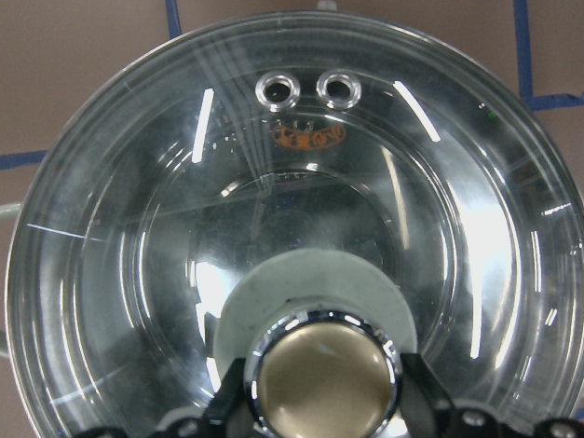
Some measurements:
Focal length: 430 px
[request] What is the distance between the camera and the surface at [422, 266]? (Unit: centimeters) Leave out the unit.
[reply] 22.8
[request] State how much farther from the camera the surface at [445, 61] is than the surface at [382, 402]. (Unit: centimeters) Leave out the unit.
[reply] 4.5
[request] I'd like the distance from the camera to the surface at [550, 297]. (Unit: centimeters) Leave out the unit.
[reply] 18.6
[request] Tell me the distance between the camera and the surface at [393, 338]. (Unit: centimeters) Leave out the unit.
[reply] 15.0
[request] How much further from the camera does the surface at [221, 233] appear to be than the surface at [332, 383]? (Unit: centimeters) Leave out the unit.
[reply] 9.8
